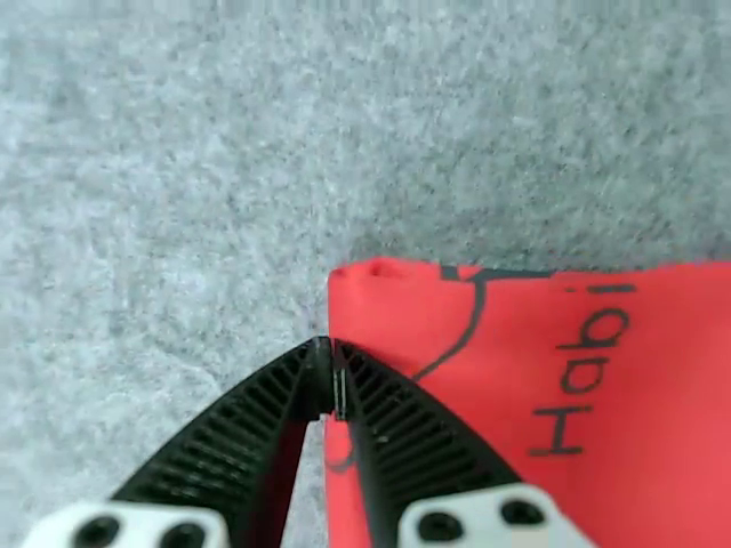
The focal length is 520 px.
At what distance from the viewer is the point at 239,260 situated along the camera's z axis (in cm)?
14.5

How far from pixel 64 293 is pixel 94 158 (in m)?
0.039

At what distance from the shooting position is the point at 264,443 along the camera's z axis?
93mm

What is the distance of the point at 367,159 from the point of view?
0.138m

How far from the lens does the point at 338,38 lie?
0.129 m

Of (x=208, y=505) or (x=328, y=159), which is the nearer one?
(x=208, y=505)

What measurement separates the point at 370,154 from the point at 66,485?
5.37 inches

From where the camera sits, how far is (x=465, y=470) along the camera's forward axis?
0.086 m

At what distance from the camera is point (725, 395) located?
13.9cm

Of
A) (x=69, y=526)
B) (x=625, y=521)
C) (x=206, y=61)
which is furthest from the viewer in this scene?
(x=625, y=521)

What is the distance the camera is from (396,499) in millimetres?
81

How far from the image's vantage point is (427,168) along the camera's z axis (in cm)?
13.9

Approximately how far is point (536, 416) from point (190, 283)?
0.104m

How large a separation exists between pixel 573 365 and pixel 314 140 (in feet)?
0.300

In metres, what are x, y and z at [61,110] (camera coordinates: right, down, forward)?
(-0.073, -0.039, 0.130)

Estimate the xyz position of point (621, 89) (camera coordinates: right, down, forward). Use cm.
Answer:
(6.9, -4.6, 13.5)

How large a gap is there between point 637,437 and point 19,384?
0.583 feet

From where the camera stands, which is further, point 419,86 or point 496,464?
point 419,86

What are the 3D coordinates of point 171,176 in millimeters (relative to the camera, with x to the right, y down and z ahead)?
(-47, -24, 137)

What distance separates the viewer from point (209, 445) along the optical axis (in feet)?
0.300

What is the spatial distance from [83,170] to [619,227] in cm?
14.5

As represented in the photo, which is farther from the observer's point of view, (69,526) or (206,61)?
(206,61)

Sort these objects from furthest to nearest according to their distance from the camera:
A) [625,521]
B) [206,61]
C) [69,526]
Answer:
1. [625,521]
2. [206,61]
3. [69,526]
